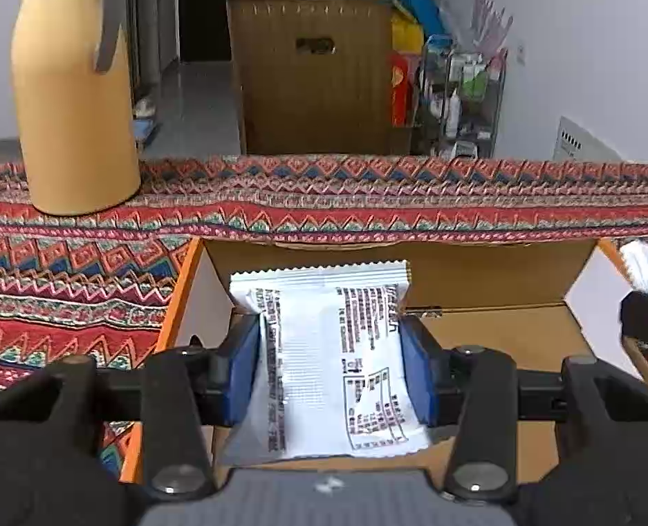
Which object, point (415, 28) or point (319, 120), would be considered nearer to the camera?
point (319, 120)

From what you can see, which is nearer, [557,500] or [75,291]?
[557,500]

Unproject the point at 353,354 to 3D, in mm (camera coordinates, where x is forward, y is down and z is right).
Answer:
(141, 25, 8)

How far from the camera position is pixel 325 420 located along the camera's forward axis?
133 mm

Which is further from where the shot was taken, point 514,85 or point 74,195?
point 514,85

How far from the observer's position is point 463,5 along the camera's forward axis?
234.9 centimetres

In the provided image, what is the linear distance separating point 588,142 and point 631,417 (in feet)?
4.968

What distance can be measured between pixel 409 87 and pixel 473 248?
5.559 ft

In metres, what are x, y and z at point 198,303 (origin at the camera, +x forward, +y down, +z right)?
(0.336, 0.028, -0.083)

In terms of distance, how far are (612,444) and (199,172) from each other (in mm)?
610

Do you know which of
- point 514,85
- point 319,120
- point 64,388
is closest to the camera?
point 64,388

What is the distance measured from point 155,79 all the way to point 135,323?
148.86 inches

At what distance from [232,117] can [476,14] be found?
1.651 m

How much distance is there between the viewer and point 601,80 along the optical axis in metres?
1.261

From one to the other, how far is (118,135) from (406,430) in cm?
50.0

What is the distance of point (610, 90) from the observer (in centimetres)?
122.5

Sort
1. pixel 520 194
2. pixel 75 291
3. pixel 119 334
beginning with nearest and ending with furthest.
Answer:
pixel 119 334
pixel 75 291
pixel 520 194

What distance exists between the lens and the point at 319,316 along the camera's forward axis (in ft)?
0.475

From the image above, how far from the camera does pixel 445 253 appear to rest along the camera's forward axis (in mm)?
383

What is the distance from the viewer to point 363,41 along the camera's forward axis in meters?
1.121

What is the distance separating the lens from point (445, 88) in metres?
1.972

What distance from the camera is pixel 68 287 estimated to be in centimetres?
41.9

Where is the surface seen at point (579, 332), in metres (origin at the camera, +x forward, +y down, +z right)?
(0.390, 0.062, 0.211)
